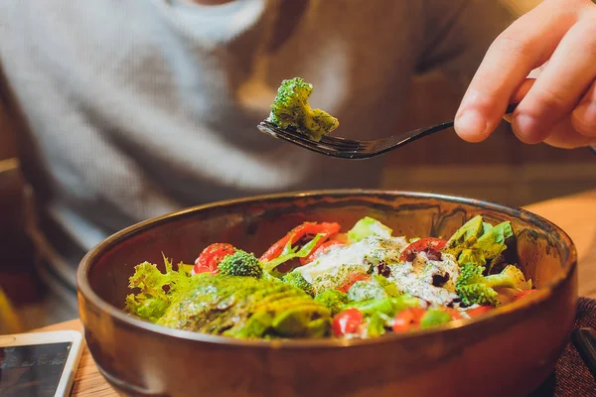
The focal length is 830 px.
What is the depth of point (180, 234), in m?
0.419
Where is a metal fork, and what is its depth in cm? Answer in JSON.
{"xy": [351, 144], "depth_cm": 42.3}
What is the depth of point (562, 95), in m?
0.402
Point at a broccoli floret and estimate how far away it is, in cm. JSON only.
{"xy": [486, 284], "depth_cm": 36.5}
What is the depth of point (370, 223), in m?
0.436
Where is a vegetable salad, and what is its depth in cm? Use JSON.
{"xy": [334, 284], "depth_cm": 37.9}
